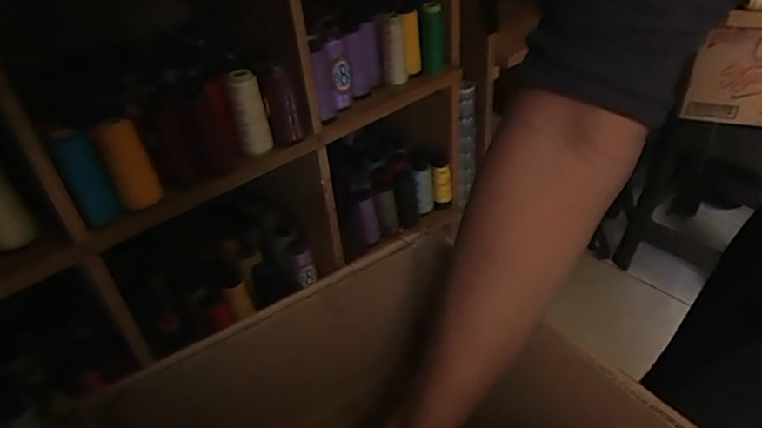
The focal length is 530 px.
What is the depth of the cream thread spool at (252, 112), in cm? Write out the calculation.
Opposite edges: (237, 69), (260, 154)
Physical size ≈ 11.8 cm
Size in pixels = √((260 − 237)² + (154 − 69)²) = 88 px
Depth = focal length × physical size / size in pixels = 530 × 11.8 / 88 = 71.1 cm
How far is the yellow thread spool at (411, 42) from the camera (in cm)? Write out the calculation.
Opposite edges: (408, 12), (416, 74)
Physical size ≈ 10.9 cm
Size in pixels = √((416 − 408)² + (74 − 12)²) = 63 px
Depth = focal length × physical size / size in pixels = 530 × 10.9 / 63 = 91.7 cm
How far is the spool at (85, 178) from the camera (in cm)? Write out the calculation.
Opposite edges: (62, 130), (108, 222)
Physical size ≈ 11.7 cm
Size in pixels = √((108 − 62)² + (222 − 130)²) = 103 px
Depth = focal length × physical size / size in pixels = 530 × 11.7 / 103 = 60.2 cm
